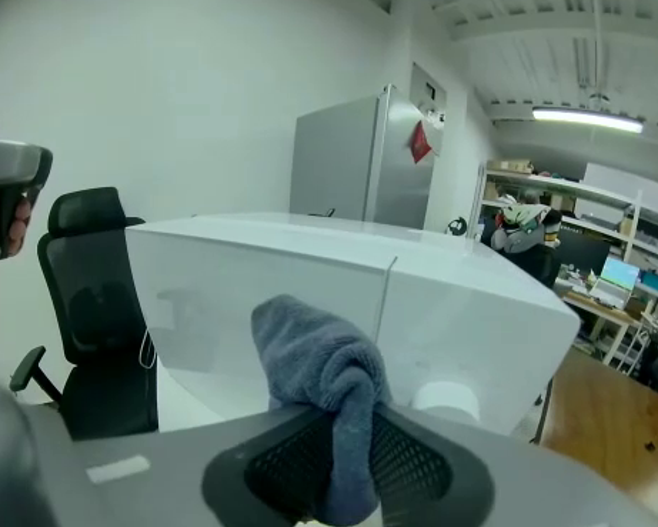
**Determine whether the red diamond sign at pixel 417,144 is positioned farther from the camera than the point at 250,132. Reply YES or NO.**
NO

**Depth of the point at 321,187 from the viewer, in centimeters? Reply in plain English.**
I'd say 96.8 centimeters.

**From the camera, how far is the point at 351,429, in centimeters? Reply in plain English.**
7.9 centimeters or so.

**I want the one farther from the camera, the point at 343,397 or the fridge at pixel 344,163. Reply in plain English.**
The fridge at pixel 344,163, it's more distant.

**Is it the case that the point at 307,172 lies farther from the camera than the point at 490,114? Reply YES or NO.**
NO

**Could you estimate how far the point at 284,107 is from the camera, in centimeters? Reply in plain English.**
Roughly 107.6 centimeters.

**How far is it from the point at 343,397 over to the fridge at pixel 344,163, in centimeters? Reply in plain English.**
Estimated: 90.8 centimeters.

